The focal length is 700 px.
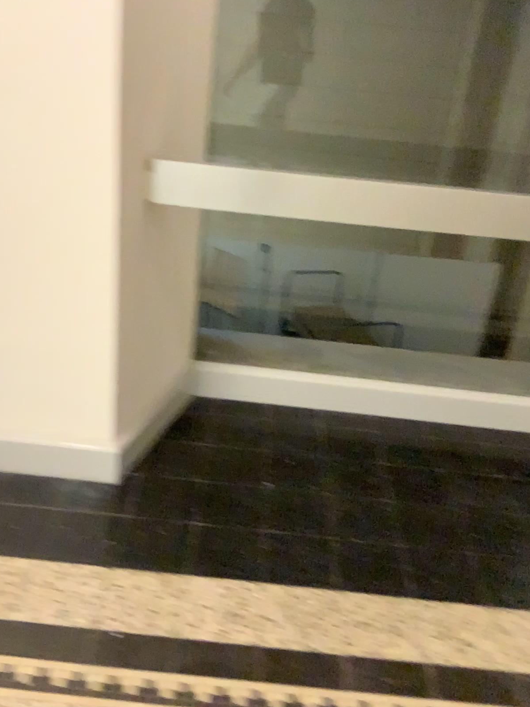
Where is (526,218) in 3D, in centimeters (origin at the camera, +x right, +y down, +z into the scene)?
(72, -37, 196)

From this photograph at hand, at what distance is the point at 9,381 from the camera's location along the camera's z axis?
2.06 m

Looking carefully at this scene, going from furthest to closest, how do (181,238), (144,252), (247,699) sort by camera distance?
(181,238) > (144,252) > (247,699)

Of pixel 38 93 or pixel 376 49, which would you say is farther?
pixel 376 49

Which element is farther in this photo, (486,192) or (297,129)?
(297,129)

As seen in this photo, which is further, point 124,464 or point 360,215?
point 124,464

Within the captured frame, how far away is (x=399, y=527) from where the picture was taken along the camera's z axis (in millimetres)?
2130

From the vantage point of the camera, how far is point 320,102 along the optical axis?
7.39 feet

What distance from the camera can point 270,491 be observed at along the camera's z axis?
2.23 m

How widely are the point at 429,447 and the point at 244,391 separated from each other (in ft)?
2.31

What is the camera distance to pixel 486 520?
7.21ft

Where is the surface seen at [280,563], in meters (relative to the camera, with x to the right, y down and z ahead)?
(0.04, 0.58, 1.94)

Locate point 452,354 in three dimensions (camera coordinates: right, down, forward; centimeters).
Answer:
(77, 1, 290)

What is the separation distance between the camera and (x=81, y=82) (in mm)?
1684

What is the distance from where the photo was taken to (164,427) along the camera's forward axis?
7.98ft

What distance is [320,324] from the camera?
9.42 ft

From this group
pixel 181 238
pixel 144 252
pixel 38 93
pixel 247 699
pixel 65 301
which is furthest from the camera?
pixel 181 238

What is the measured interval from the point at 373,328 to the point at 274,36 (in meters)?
1.22

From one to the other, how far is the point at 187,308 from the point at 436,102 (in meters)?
1.05

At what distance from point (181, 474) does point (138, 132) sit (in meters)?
1.06

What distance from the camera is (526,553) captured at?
81.8 inches

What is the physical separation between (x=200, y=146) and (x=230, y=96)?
0.18 m

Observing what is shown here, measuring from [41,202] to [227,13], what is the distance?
85cm
